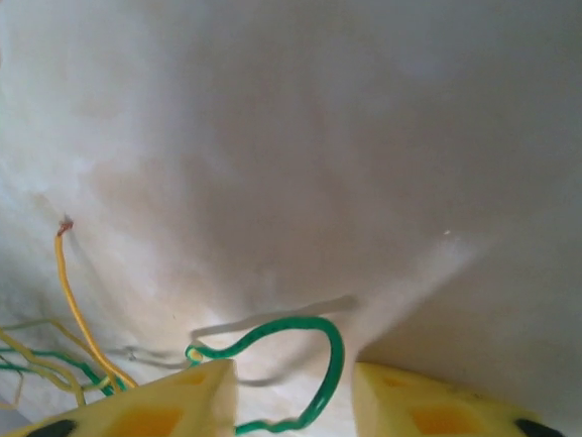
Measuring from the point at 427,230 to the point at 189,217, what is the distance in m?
0.051

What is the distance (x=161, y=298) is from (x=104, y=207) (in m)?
0.031

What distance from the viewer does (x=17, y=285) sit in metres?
0.181

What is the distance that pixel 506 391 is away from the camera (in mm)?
70

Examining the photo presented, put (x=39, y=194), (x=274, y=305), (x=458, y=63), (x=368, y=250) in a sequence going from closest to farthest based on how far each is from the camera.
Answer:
(x=458, y=63) → (x=368, y=250) → (x=274, y=305) → (x=39, y=194)

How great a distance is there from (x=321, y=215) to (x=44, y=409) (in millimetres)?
424

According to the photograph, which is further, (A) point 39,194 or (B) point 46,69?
(A) point 39,194

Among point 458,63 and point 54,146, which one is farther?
point 54,146

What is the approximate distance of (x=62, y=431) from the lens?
2.44 inches

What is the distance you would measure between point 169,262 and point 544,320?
0.270 ft

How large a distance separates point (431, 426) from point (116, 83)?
0.087m

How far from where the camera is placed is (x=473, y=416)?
0.065 m

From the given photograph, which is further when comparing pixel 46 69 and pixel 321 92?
pixel 46 69

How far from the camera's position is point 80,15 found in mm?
70

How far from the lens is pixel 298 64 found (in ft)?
0.182

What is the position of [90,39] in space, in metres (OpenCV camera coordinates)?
(-0.036, -0.032, 0.072)

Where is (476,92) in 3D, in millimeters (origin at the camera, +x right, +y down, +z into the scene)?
(22, -15, 46)

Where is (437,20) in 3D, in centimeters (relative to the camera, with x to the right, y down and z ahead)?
(1.6, -2.2, 4.4)

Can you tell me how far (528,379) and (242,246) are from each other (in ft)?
0.190

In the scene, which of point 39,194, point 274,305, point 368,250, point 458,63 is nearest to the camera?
point 458,63

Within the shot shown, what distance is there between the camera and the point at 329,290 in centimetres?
7.8

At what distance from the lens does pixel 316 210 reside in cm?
6.8

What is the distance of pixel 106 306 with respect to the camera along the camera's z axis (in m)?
0.142
